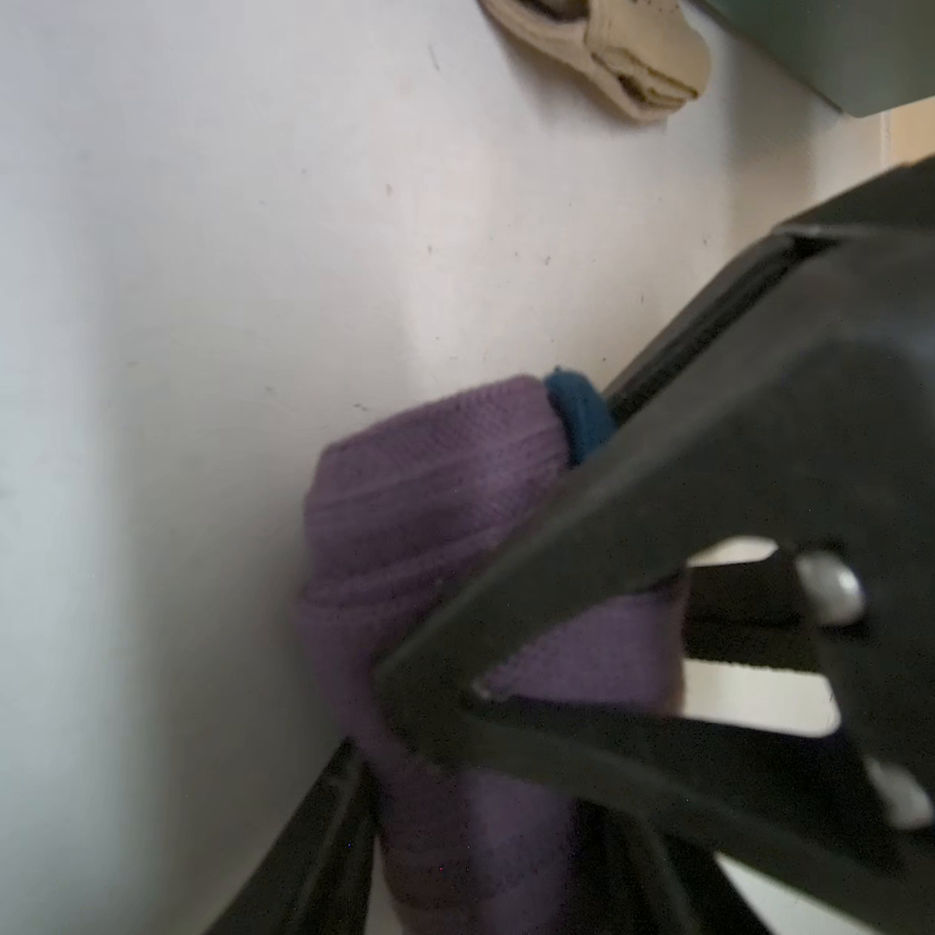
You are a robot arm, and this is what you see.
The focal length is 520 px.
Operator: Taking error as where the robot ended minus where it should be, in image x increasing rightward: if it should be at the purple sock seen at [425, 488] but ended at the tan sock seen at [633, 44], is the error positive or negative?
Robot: Positive.
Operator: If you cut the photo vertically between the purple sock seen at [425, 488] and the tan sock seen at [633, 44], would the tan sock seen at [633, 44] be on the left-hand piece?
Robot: No.
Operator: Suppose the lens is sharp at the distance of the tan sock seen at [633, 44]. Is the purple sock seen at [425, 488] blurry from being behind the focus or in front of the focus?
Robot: In front of the focus.
